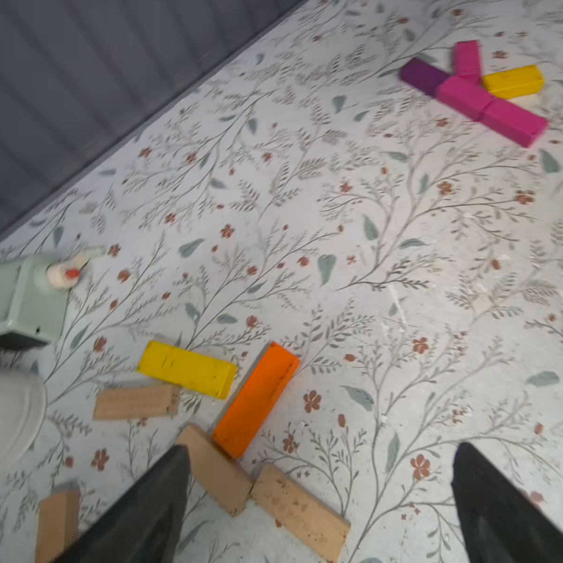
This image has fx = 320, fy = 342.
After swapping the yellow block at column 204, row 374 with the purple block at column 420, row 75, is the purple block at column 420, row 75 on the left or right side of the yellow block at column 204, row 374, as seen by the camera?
Left
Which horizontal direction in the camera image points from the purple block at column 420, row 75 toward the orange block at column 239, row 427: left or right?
Left
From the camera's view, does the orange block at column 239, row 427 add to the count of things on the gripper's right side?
No
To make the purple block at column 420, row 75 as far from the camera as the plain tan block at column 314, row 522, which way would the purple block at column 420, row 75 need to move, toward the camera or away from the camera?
Toward the camera
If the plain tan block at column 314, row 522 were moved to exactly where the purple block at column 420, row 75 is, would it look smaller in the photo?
Yes
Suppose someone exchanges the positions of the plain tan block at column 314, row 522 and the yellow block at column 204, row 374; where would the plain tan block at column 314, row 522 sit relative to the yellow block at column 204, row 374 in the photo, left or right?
Left
